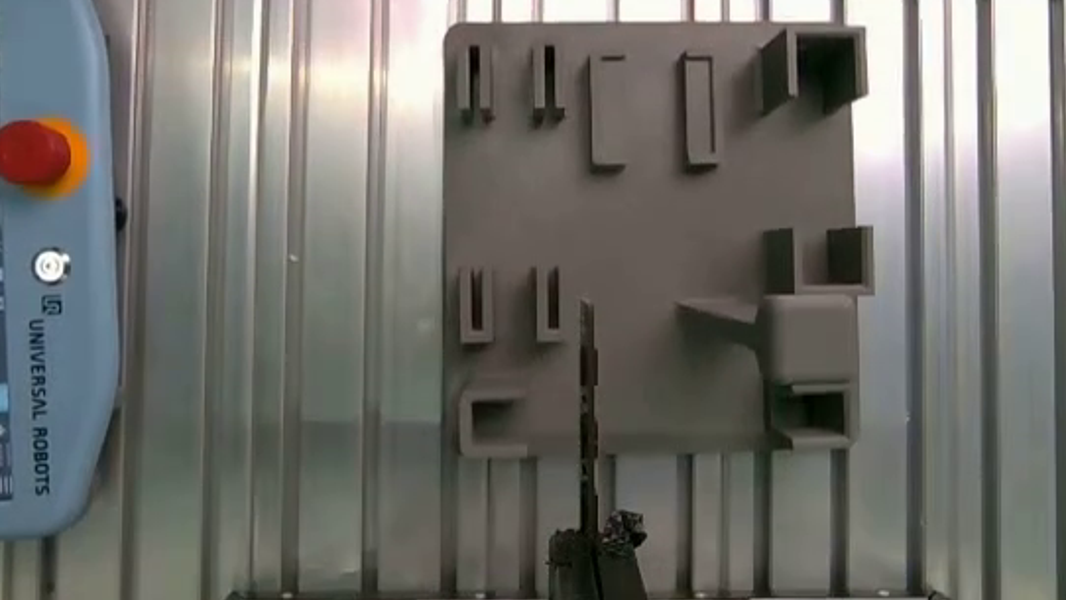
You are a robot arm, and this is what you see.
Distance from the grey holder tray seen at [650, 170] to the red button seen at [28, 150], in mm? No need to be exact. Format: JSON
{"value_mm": 281}
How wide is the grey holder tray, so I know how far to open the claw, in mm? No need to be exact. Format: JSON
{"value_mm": 201}
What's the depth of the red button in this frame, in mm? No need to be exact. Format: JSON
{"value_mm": 332}
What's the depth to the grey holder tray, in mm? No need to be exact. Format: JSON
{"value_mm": 391}
